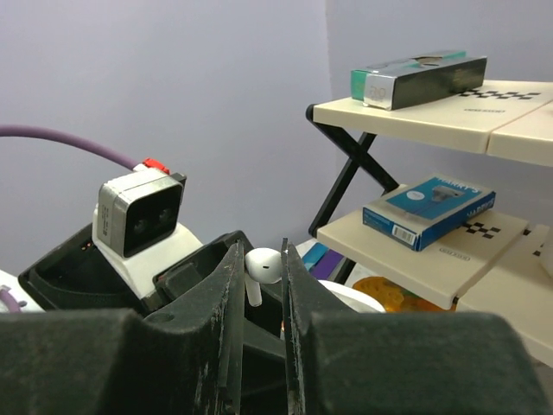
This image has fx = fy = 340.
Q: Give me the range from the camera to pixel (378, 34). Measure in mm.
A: 717 mm
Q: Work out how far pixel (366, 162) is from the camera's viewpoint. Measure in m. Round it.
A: 0.59 m
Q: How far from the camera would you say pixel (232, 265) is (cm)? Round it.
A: 12 cm
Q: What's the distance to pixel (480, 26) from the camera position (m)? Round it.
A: 0.56 m
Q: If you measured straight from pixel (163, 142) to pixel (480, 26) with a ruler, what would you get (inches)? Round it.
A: 24 in
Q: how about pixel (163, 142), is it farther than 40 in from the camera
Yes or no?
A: no
